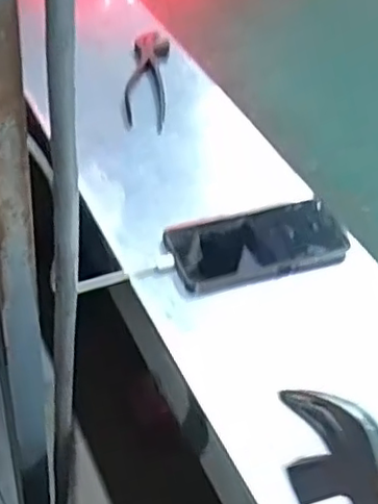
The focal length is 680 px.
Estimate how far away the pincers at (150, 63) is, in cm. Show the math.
Endpoints: (164, 35), (157, 133)
Physical span ≈ 12.4 cm
Span in the image = √((164 - 157)² + (133 - 35)²) = 98 px
Depth = focal length · physical span / span in the image = 680 · 12.4 / 98 = 86.0 cm
